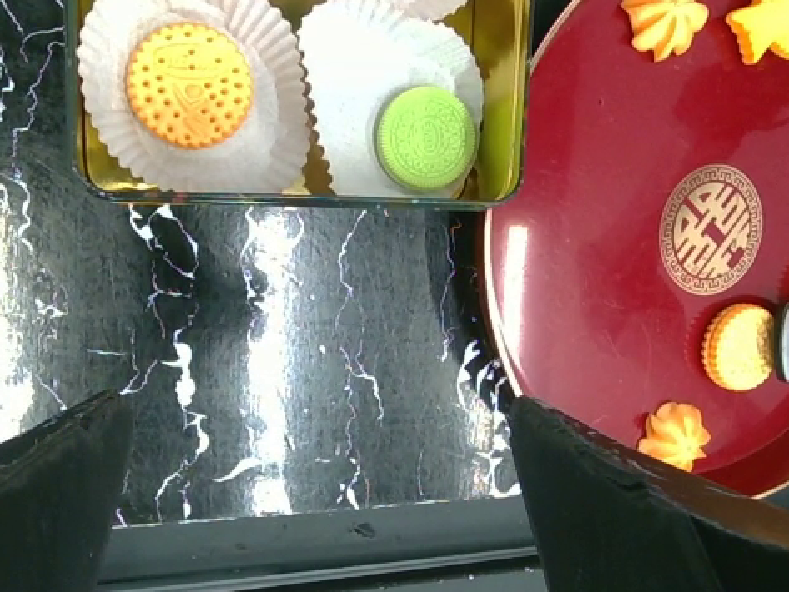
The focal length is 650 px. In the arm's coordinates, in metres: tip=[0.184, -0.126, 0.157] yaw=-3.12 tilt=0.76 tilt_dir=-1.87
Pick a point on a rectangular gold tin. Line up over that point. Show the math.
Rectangular gold tin: at (511, 84)
Where the gripper would land: (233, 316)
Offset right in the picture ≈ 0.110 m
Offset up in the picture ≈ 0.100 m
Picture right, in the arm's axes = (cos(yaw), sin(yaw)) = (cos(-3.12), sin(-3.12)) = (-1.000, -0.022)
Picture up, in the arm's axes = (-sin(yaw), cos(yaw)) = (0.022, -1.000)
Move = offset right × picture right + offset up × picture up = 0.110 × (-1.000, -0.022) + 0.100 × (0.022, -1.000) = (-0.108, -0.102) m
Target = tip + move = (0.184, -0.126) + (-0.108, -0.102) = (0.076, -0.228) m
Length of the move = √((-0.108)² + (-0.102)²) = 0.149 m
Lined up before the move (within 0.02 m)? 0.149 ≥ 0.02, so no
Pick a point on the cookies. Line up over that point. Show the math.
Cookies: at (739, 349)
Where the gripper would land: (233, 316)
Offset right in the picture ≈ 0.275 m
Offset up in the picture ≈ -0.024 m
Picture right, in the arm's axes = (cos(yaw), sin(yaw)) = (cos(-3.12), sin(-3.12)) = (-1.000, -0.022)
Picture up, in the arm's axes = (-sin(yaw), cos(yaw)) = (0.022, -1.000)
Move = offset right × picture right + offset up × picture up = 0.275 × (-1.000, -0.022) + (-0.024) × (0.022, -1.000) = (-0.276, 0.018) m
Target = tip + move = (0.184, -0.126) + (-0.276, 0.018) = (-0.092, -0.108) m
Length of the move = √((-0.276)² + 0.018²) = 0.277 m
Lined up before the move (within 0.02 m)? 0.277 ≥ 0.02, so no
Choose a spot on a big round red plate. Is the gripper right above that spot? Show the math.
Big round red plate: at (579, 267)
Where the gripper would land: (233, 316)
Offset right in the picture ≈ 0.176 m
Offset up in the picture ≈ 0.020 m
Picture right, in the arm's axes = (cos(yaw), sin(yaw)) = (cos(-3.12), sin(-3.12)) = (-1.000, -0.022)
Picture up, in the arm's axes = (-sin(yaw), cos(yaw)) = (0.022, -1.000)
Move = offset right × picture right + offset up × picture up = 0.176 × (-1.000, -0.022) + 0.020 × (0.022, -1.000) = (-0.176, -0.024) m
Target = tip + move = (0.184, -0.126) + (-0.176, -0.024) = (0.008, -0.150) m
Length of the move = √((-0.176)² + (-0.024)²) = 0.178 m
Lined up (within 0.02 m)? 0.178 ≥ 0.02, so no
